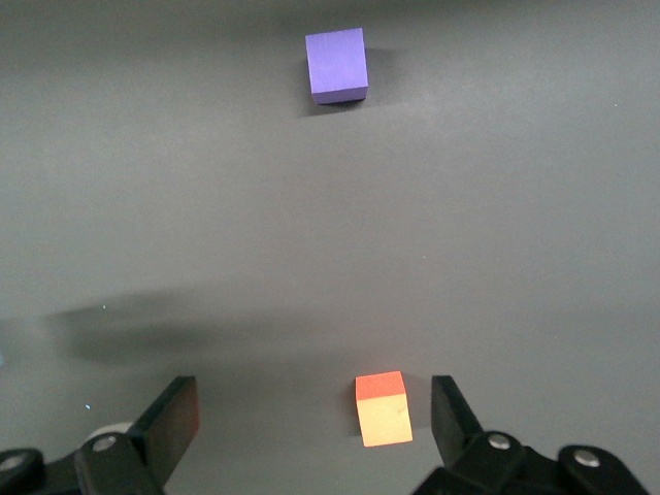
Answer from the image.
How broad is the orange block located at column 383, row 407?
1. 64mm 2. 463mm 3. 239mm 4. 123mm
1
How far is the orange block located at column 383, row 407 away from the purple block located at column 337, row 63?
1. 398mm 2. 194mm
1
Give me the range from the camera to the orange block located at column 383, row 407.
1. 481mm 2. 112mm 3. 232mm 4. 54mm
1
